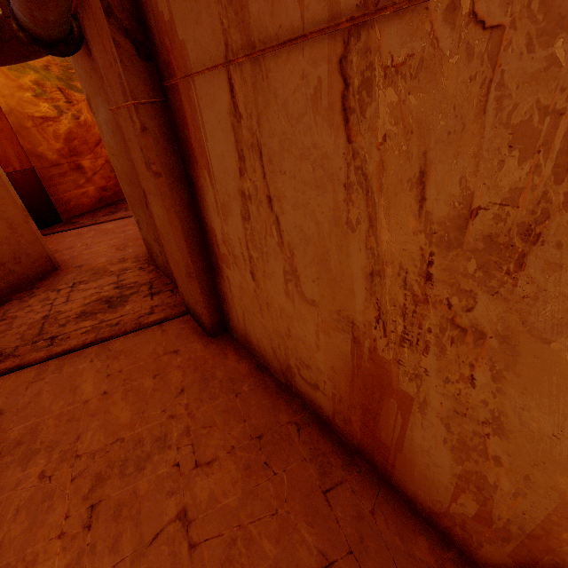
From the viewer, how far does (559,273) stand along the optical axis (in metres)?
0.97

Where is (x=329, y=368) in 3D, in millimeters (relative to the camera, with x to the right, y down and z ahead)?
(395, 733, 2457)

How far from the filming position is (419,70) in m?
1.04

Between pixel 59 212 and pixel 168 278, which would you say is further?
pixel 59 212

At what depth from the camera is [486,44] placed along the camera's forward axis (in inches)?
34.6

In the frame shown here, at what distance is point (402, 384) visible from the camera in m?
1.82

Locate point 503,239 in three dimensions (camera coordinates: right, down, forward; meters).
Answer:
(0.82, -0.17, 1.06)

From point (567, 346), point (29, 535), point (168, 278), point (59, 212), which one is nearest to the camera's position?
point (567, 346)

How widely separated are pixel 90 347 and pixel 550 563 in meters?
5.32

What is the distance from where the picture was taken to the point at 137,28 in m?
2.47

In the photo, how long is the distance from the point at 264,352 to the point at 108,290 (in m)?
4.15

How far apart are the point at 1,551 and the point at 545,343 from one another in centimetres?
411

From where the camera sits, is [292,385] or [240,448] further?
[292,385]

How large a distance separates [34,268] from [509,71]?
8.51 metres

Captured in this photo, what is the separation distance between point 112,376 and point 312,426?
279 centimetres

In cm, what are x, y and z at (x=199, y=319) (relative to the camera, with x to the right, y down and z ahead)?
(-129, 53, 432)

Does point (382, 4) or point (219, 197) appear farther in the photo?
point (219, 197)

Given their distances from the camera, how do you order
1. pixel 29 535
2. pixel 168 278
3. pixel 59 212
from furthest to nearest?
pixel 59 212, pixel 168 278, pixel 29 535

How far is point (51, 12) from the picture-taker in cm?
255

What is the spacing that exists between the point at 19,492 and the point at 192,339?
228 centimetres

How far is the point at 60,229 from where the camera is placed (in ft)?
31.4

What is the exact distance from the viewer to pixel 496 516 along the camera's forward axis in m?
1.66

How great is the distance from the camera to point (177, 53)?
7.44 ft
